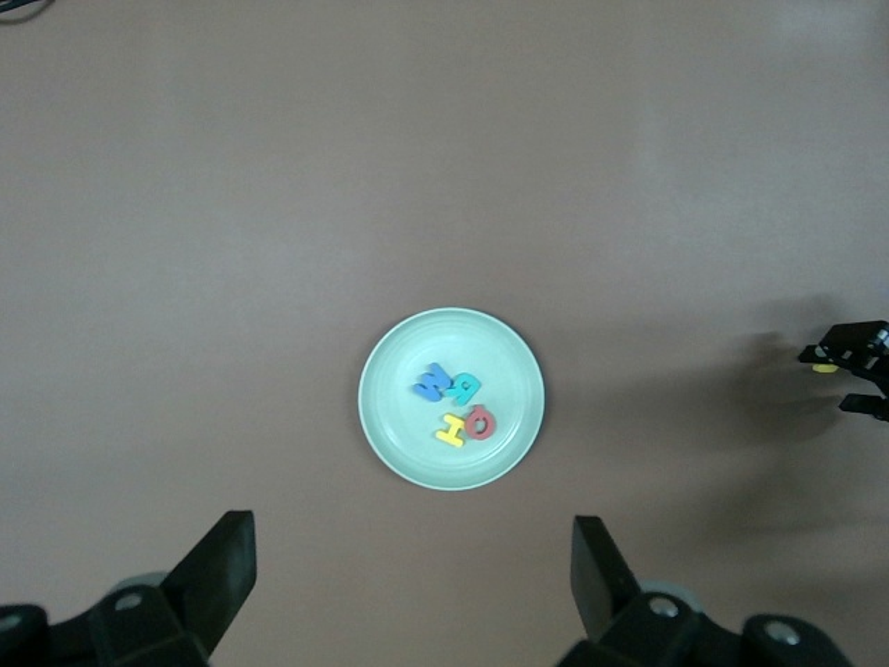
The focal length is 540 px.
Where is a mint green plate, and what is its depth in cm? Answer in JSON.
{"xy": [459, 339], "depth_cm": 59.6}
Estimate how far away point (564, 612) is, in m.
0.628
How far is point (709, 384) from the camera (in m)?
0.611
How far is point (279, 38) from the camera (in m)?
0.575
